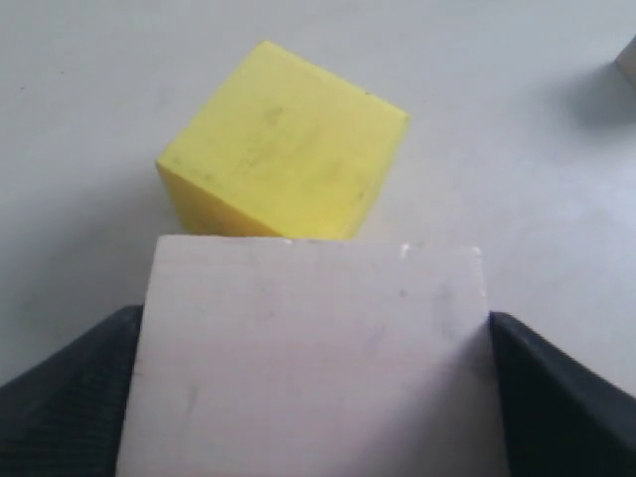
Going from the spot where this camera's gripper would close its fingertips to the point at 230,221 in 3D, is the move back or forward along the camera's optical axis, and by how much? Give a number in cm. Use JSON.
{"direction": "forward", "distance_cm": 2.3}

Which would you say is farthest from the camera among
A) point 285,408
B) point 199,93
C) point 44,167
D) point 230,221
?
point 199,93

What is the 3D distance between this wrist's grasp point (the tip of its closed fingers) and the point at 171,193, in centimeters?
7.0

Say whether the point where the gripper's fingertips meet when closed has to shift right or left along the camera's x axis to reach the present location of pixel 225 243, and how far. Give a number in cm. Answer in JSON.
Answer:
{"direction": "left", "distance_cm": 2.1}

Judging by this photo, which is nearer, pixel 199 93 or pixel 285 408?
pixel 285 408

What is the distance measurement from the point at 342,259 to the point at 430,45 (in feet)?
0.552

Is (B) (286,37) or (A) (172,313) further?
(B) (286,37)

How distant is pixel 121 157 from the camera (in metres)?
0.197

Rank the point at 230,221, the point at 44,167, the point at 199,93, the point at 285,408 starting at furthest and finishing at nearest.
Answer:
the point at 199,93, the point at 44,167, the point at 230,221, the point at 285,408

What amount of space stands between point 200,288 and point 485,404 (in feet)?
0.199

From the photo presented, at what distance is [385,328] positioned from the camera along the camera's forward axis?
9.9 centimetres

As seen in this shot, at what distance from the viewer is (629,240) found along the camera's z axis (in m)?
0.204

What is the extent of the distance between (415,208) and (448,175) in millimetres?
22

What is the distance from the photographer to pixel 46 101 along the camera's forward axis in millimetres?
204

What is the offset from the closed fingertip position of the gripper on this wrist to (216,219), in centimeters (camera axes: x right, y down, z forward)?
(-3.2, -3.1, 2.9)

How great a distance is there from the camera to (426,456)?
90 mm

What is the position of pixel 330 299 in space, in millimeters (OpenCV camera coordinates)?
(3, 17, 100)

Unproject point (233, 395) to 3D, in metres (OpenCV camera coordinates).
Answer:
(-0.015, 0.033, 0.091)

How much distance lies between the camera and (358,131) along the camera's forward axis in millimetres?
142

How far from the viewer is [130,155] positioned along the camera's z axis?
198mm

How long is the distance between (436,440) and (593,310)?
0.430 ft

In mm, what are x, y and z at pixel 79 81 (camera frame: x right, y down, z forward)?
(-100, -57, 209)

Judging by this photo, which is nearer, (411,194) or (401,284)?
(401,284)

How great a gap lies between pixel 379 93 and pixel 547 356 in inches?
6.00

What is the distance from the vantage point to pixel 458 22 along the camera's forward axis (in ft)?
0.802

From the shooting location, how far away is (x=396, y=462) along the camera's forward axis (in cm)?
8.9

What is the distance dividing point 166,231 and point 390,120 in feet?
0.312
